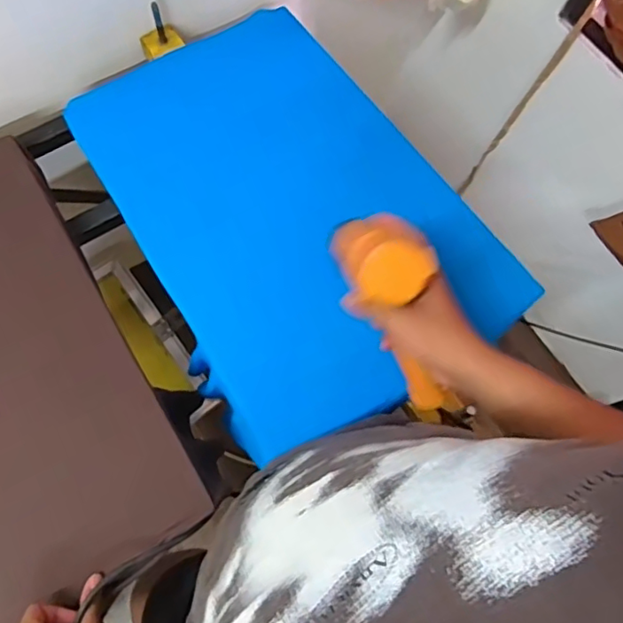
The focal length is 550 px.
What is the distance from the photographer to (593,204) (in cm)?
119.6

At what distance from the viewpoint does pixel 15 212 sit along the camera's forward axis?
0.680 meters

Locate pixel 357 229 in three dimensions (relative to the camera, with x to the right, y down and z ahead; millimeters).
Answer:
(44, -86, 557)

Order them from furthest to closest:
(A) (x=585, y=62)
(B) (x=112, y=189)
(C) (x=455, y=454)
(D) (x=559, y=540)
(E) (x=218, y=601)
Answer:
(A) (x=585, y=62) > (B) (x=112, y=189) > (E) (x=218, y=601) > (C) (x=455, y=454) > (D) (x=559, y=540)

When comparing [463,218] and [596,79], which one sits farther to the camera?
[596,79]

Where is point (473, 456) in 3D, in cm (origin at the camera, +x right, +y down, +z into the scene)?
(8.8, 7.8, 32.6)

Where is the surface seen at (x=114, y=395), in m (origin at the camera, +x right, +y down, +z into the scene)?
(-0.239, 0.098, 0.662)

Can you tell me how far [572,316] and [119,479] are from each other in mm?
1166

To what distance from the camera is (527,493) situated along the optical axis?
272 millimetres

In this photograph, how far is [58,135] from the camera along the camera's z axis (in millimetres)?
857

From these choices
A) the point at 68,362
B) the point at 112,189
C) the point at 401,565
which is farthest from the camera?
the point at 112,189

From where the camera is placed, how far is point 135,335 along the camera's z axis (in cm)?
131.9

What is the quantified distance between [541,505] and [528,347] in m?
1.416

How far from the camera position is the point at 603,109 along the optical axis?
3.412 feet

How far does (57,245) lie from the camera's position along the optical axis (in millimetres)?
686

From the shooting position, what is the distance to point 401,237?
1.750ft

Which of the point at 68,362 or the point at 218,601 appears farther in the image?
the point at 68,362

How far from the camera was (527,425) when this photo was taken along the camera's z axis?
502 mm

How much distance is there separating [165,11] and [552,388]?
818mm

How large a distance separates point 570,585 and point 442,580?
52 millimetres

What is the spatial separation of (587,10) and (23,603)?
46.59 inches

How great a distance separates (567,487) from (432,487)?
74 mm

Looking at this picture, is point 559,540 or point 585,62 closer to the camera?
point 559,540
